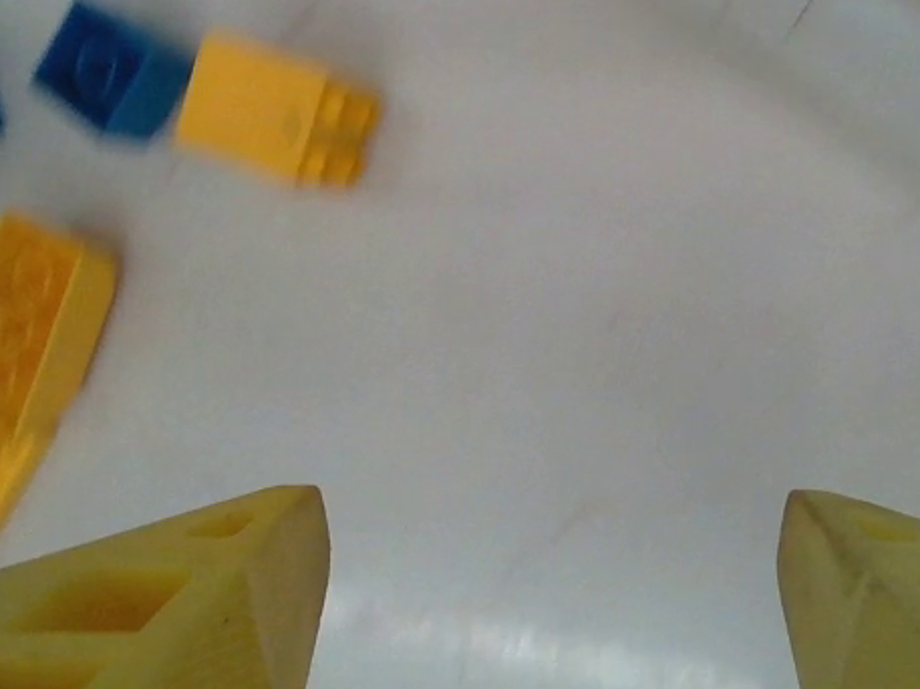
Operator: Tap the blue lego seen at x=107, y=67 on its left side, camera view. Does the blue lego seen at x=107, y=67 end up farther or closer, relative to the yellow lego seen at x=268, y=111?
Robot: closer
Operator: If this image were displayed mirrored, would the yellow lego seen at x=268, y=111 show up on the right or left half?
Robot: right
